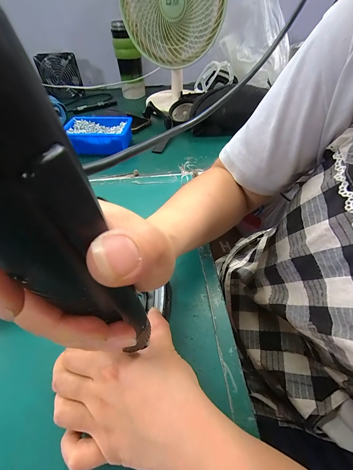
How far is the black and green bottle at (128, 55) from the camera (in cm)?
70.1
